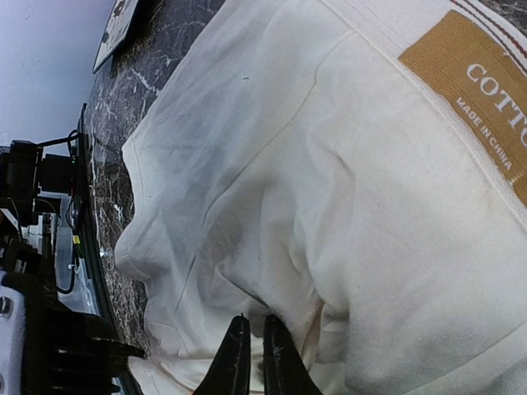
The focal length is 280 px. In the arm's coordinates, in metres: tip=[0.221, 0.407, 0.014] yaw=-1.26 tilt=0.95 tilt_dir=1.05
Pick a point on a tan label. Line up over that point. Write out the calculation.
Tan label: pixel (456, 58)
Spot straight below the gripper: (260, 339)
Error right in the image ≈ 0.077 m
Error up in the image ≈ 0.081 m
Image right, in the arm's axes = (cos(yaw), sin(yaw)) = (cos(-1.26), sin(-1.26)) = (0.306, -0.952)
Image up, in the arm's axes = (-sin(yaw), cos(yaw)) = (0.952, 0.306)
Move = error right * image right + error up * image up = 0.077 * (0.306, -0.952) + 0.081 * (0.952, 0.306) = (0.101, -0.049) m
New position = tip + move = (0.221, 0.407) + (0.101, -0.049) = (0.322, 0.358) m
Distance to move = sqrt(0.101^2 + (-0.049)^2) = 0.112 m
Already lined up (within 0.02 m)? 0.112 >= 0.02, so no
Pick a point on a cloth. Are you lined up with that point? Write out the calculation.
Cloth: pixel (314, 189)
Spot straight below the gripper: (260, 339)
Error right in the image ≈ 0.026 m
Error up in the image ≈ 0.052 m
Image right, in the arm's axes = (cos(yaw), sin(yaw)) = (cos(-1.26), sin(-1.26)) = (0.306, -0.952)
Image up, in the arm's axes = (-sin(yaw), cos(yaw)) = (0.952, 0.306)
Move = error right * image right + error up * image up = 0.026 * (0.306, -0.952) + 0.052 * (0.952, 0.306) = (0.057, -0.009) m
New position = tip + move = (0.221, 0.407) + (0.057, -0.009) = (0.278, 0.398) m
Distance to move = sqrt(0.057^2 + (-0.009)^2) = 0.058 m
Lined up (within 0.02 m)? 0.058 >= 0.02, so no
